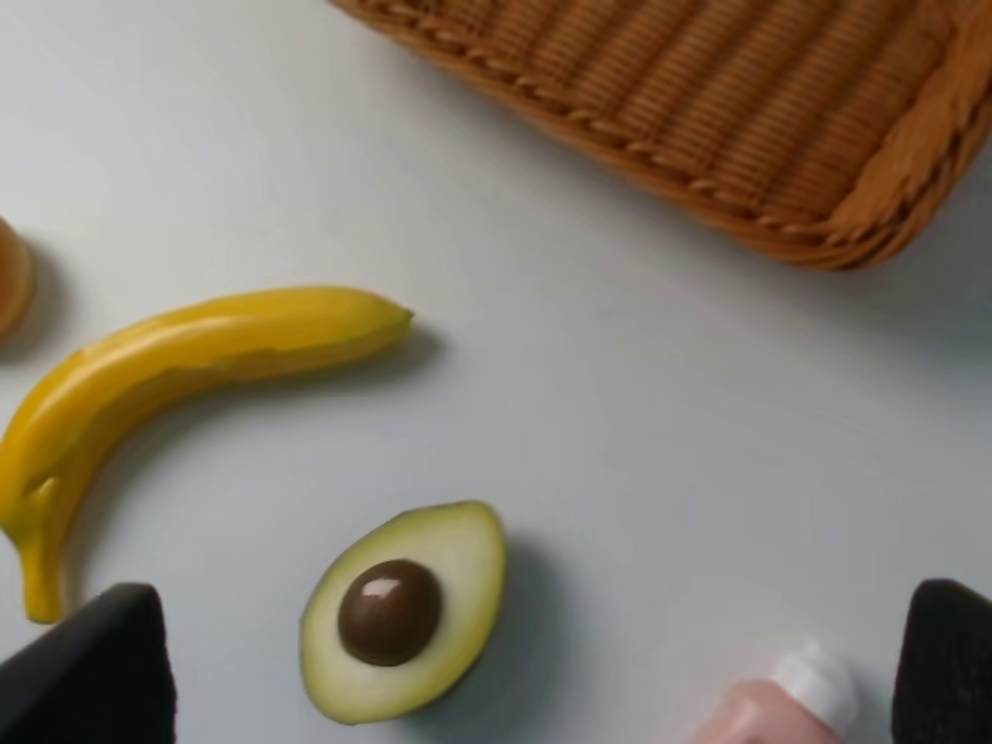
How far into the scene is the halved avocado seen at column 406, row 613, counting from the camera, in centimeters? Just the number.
32.0
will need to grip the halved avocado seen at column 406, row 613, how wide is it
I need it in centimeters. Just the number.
8.9
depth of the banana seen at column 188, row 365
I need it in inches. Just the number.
14.1
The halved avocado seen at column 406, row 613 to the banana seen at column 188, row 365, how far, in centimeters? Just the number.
12.7
